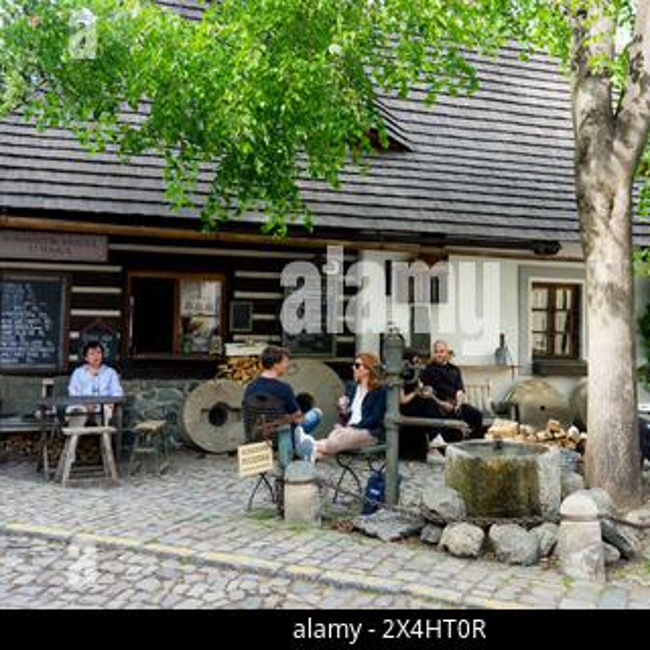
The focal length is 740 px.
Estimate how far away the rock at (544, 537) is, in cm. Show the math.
Opposite edges: (544, 522), (544, 557)
True size ≈ 23.9 cm
Size in pixels = 557 - 522 = 35 px
Distance from the camera = focal length · true size / size in pixels = 740 · 23.9 / 35 = 505.3 cm
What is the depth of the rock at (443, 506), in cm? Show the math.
Opposite edges: (420, 504), (463, 504)
True size ≈ 31.2 cm
Size in pixels = 463 - 420 = 43 px
Distance from the camera = focal length · true size / size in pixels = 740 · 31.2 / 43 = 536.9 cm
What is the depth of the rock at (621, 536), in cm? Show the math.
Opposite edges: (601, 520), (639, 554)
True size ≈ 35.0 cm
Size in pixels = √((639 - 601)² + (554 - 520)²) = 51 px
Distance from the camera = focal length · true size / size in pixels = 740 · 35.0 / 51 = 507.8 cm
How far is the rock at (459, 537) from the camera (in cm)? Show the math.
Opposite edges: (439, 539), (485, 539)
True size ≈ 31.0 cm
Size in pixels = 485 - 439 = 46 px
Distance from the camera = focal length · true size / size in pixels = 740 · 31.0 / 46 = 498.7 cm
